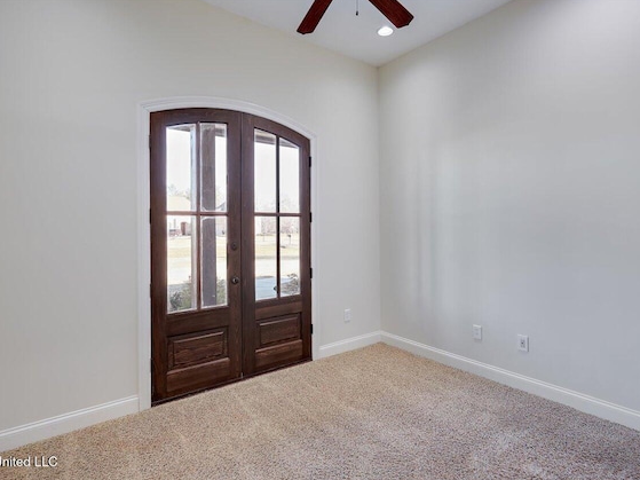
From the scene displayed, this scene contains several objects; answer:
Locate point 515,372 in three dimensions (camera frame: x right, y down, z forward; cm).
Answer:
(156, 106, 287)

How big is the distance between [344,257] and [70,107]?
8.31 ft

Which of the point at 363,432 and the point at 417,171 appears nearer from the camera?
the point at 363,432

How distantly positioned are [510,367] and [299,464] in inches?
74.9

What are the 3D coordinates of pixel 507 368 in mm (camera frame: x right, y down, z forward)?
(1522, 1039, 2919)

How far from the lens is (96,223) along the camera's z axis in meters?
2.43

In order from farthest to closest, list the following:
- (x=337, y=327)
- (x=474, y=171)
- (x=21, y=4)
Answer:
1. (x=337, y=327)
2. (x=474, y=171)
3. (x=21, y=4)

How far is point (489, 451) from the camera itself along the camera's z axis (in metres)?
2.04

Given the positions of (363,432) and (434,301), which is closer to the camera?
(363,432)

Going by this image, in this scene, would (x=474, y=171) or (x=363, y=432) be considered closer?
(x=363, y=432)

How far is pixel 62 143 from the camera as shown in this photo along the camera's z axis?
2.31 meters

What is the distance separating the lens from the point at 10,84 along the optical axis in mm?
2164

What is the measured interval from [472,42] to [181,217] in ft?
9.29

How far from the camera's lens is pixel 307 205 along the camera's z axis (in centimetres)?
351

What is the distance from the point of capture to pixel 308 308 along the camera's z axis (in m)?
3.53

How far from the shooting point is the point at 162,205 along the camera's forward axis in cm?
271

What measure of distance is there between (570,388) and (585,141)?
1728 millimetres

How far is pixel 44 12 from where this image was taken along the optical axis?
2.25 m

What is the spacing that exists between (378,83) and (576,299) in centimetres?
287

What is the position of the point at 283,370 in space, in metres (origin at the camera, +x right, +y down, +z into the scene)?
(-0.33, 1.17, 3.27)

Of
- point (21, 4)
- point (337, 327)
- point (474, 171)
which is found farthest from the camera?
point (337, 327)

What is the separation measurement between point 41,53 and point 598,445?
13.4 feet

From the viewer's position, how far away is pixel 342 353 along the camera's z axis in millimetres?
3690
